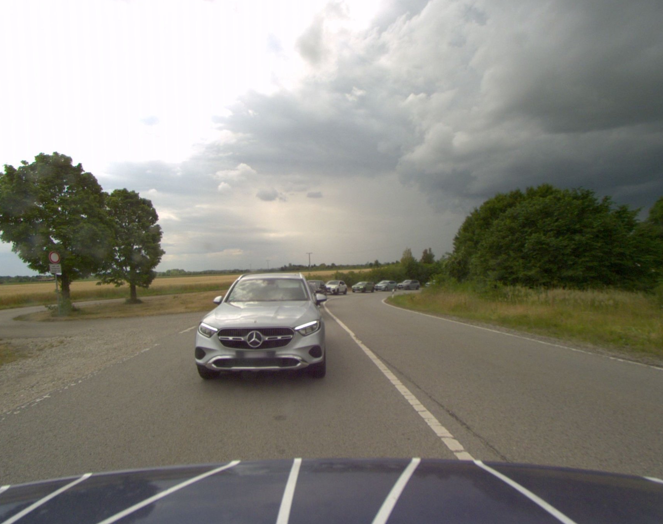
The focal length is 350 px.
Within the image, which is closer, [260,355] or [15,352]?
[260,355]

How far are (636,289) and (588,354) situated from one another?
15.8m

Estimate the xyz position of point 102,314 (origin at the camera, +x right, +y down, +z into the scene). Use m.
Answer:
(-12.57, 2.88, 17.76)

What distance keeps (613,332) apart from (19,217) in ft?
73.8

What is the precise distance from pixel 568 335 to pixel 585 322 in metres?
3.54

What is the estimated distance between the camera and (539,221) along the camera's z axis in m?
23.3

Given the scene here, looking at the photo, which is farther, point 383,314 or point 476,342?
point 383,314

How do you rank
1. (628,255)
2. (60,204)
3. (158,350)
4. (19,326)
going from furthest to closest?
1. (628,255)
2. (60,204)
3. (19,326)
4. (158,350)

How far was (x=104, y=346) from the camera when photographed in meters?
8.93

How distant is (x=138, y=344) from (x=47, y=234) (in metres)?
11.1

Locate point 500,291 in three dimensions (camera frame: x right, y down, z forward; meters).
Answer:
(8.74, 1.61, 19.36)

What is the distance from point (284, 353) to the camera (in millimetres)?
4394

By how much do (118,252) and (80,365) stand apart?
56.7 ft

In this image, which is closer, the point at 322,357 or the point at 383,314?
the point at 322,357

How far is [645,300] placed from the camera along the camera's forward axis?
15.9 meters

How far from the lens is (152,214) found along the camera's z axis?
25279 millimetres

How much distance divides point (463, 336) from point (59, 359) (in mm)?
10398

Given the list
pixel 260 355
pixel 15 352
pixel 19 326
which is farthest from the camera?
pixel 19 326

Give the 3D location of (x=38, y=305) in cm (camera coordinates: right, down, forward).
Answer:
(-2245, 330, 2442)

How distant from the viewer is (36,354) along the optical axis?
8.08m

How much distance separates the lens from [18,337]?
1063cm

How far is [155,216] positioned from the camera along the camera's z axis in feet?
82.7

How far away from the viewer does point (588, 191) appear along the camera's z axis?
2109 centimetres
